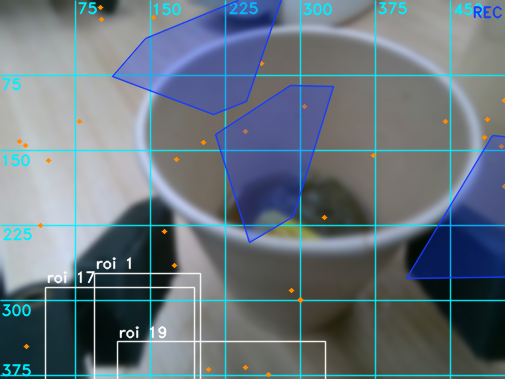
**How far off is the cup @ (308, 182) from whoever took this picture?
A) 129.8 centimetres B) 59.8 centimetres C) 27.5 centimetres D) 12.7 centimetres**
D

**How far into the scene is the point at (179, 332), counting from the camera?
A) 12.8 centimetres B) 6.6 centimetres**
A

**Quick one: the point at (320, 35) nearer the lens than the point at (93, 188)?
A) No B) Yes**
B

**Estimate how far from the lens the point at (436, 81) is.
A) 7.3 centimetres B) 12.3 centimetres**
A

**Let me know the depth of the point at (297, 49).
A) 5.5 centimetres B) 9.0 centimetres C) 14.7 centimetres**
B

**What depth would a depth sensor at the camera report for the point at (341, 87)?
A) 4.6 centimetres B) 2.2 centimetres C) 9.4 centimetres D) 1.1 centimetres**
C

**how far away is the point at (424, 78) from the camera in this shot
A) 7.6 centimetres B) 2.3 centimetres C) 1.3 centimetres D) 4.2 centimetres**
A

